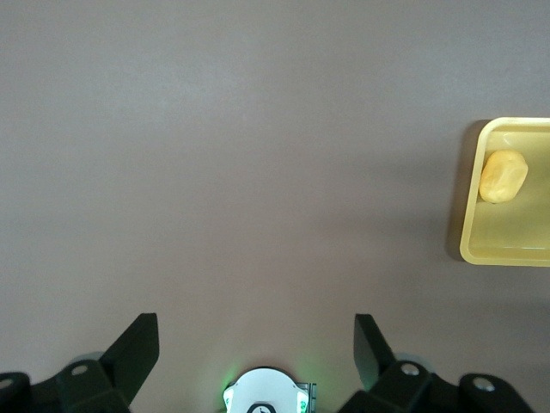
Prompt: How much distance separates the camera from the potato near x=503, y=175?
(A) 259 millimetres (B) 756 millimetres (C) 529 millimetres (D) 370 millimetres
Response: C

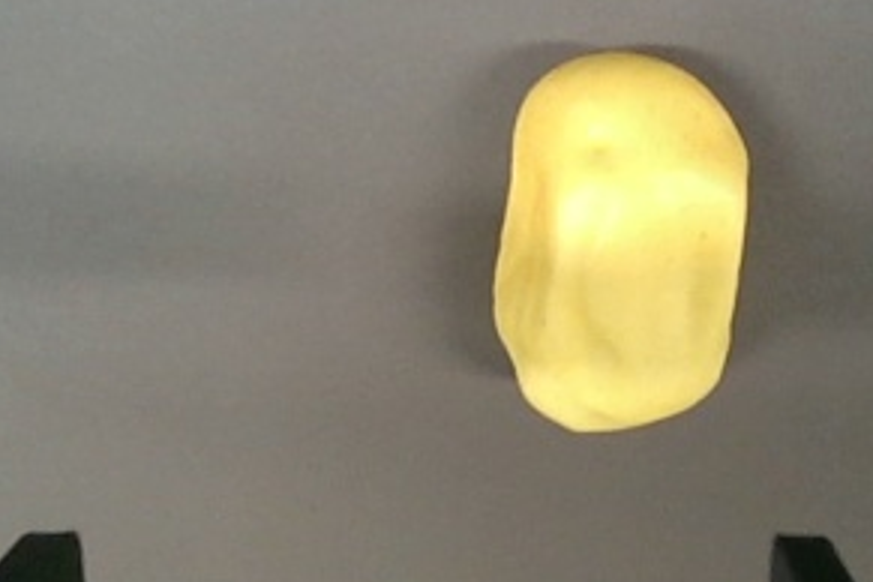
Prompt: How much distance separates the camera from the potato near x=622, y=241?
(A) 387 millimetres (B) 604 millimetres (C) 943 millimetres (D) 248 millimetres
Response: D

